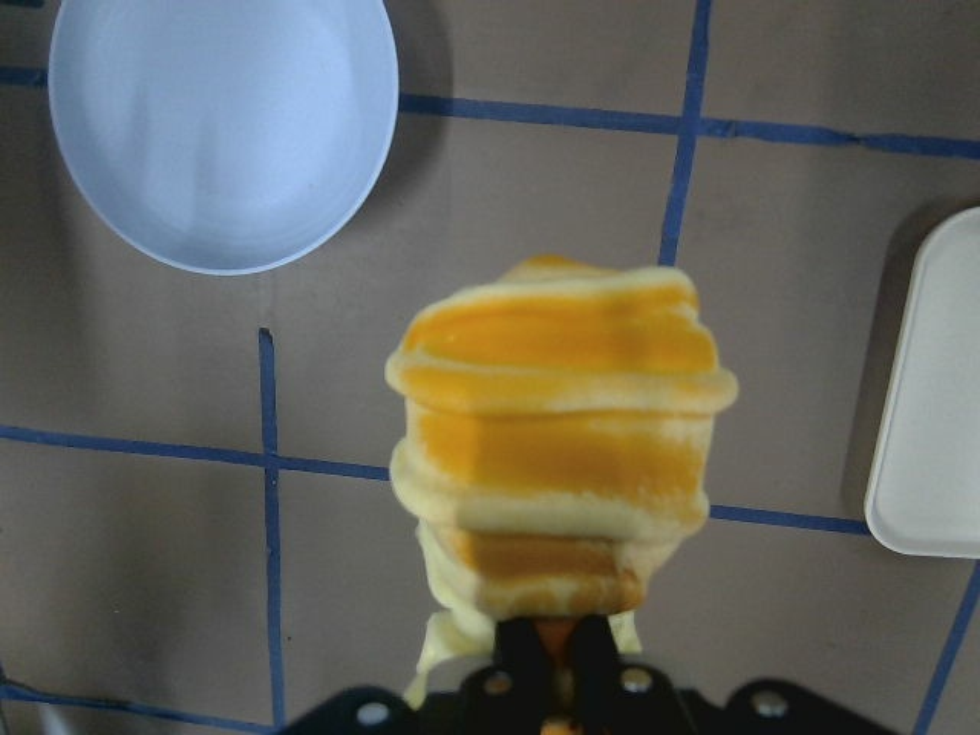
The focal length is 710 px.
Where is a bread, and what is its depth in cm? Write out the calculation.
Position in the image: (559, 444)
Edges: (544, 256), (584, 613)
Size in the image = √((584 - 544)² + (613 - 256)²) = 359 px
Actual size ≈ 8.4 cm
Distance = focal length × actual size / size in the image = 710 × 8.4 / 359 = 16.6 cm
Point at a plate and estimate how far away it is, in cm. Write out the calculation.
Position in the image: (222, 129)
Edges: (55, 137), (391, 137)
Size in the image = 391 - 55 = 336 px
Actual size ≈ 19.2 cm
Distance = focal length × actual size / size in the image = 710 × 19.2 / 336 = 40.6 cm
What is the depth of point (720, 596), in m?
0.495
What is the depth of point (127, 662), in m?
0.565
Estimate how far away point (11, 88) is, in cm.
42.4
